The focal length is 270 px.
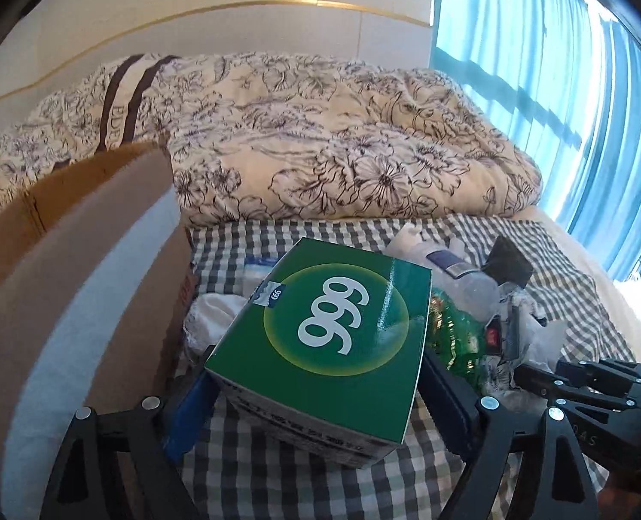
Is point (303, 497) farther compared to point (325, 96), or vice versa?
point (325, 96)

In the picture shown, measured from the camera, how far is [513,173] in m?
0.374

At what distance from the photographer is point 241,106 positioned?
500 mm

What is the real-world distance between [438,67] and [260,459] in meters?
1.496

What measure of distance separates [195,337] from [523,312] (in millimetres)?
261

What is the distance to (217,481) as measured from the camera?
11.0cm

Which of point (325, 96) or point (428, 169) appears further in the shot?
point (325, 96)

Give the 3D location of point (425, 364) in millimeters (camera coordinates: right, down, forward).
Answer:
(42, 41, 93)

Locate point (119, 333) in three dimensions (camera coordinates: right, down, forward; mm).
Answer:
(-104, 36, 104)

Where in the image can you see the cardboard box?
[72, 263]

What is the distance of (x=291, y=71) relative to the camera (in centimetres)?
52.2

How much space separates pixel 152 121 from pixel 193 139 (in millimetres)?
181

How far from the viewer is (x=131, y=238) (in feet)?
0.413

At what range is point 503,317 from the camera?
0.186m

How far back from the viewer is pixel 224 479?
0.369 feet

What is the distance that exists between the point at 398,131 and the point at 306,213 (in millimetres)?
251

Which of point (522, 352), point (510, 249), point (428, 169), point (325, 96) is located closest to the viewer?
point (522, 352)

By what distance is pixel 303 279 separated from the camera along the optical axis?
12.1 centimetres
